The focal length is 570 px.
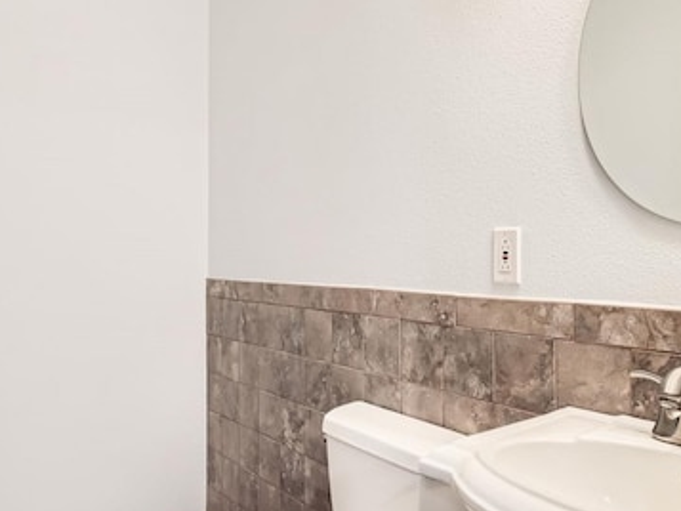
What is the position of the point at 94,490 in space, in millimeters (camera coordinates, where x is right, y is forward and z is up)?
(-942, 2093, -898)

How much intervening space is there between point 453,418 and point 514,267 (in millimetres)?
389

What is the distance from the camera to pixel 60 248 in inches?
79.5

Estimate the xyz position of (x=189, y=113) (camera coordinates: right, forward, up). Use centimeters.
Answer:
(-64, 234, 59)

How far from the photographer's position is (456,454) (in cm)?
95

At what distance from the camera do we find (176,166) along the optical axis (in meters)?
2.31

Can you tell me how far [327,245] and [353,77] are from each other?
0.50m

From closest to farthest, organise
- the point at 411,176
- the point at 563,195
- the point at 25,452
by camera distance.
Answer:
the point at 563,195
the point at 411,176
the point at 25,452

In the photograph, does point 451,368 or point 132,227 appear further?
point 132,227

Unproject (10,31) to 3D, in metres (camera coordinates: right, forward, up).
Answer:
(-1.16, 1.92, 0.79)

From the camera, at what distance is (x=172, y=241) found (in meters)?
2.30

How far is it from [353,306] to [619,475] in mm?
828

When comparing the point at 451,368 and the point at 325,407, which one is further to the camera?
the point at 325,407

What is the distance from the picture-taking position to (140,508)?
220 cm

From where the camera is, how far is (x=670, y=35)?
3.56 ft

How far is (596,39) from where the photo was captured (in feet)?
3.81

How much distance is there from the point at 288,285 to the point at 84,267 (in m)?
0.80

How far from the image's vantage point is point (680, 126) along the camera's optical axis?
1.08 metres

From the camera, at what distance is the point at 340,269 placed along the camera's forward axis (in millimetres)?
1731

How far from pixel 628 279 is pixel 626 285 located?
1 centimetres

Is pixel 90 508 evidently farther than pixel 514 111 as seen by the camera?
Yes

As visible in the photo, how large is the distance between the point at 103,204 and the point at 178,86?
59 cm

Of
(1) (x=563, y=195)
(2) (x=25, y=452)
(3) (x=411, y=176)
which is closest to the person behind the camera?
(1) (x=563, y=195)
